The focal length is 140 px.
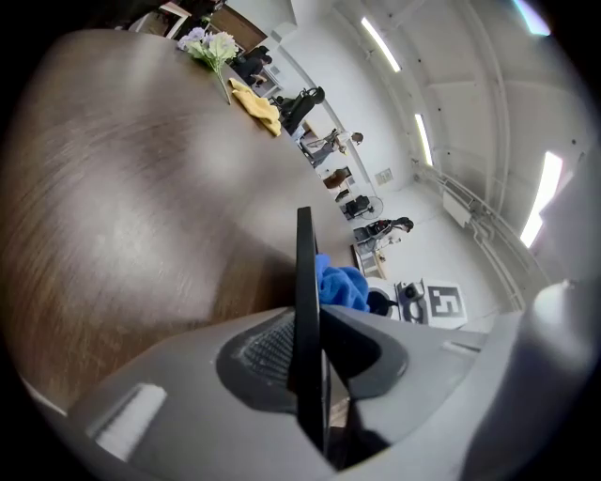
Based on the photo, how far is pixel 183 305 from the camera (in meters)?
0.076

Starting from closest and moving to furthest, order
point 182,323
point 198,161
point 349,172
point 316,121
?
1. point 182,323
2. point 198,161
3. point 316,121
4. point 349,172

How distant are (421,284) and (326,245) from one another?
22.7 centimetres

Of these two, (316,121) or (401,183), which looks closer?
(316,121)

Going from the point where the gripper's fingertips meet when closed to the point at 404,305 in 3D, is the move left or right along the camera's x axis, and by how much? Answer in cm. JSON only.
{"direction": "right", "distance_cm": 13.9}

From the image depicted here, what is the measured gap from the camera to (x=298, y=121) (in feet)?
4.028

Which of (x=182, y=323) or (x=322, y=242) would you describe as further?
(x=322, y=242)

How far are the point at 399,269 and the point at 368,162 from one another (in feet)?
10.272

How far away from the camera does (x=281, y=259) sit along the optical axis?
18.8 centimetres

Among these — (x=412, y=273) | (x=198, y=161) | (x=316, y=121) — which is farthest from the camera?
(x=316, y=121)

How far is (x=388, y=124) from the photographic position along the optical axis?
9.484 feet

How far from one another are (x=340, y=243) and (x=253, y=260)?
0.383 metres

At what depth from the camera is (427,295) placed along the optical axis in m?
0.152

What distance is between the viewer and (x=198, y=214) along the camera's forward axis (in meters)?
0.112

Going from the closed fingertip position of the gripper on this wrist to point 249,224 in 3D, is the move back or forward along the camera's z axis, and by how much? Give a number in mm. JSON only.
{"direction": "forward", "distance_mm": 54}

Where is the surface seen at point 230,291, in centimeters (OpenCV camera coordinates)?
(-6.5, 4.7, 11.2)

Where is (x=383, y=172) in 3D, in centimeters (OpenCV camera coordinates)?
(249.7, -208.1, 386.5)

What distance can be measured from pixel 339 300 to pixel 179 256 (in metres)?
0.148

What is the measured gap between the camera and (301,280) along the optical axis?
0.356ft

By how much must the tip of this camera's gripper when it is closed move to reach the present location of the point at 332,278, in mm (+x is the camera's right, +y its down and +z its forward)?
(22, -11, 35)

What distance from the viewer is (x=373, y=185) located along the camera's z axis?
13.771 ft

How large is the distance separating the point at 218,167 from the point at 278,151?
0.813 feet

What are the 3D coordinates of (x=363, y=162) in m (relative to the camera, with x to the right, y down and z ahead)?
(1.791, -2.268, 3.761)

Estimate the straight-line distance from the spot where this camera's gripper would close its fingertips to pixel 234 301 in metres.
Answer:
0.070

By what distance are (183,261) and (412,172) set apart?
5571mm

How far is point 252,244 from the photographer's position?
0.156 meters
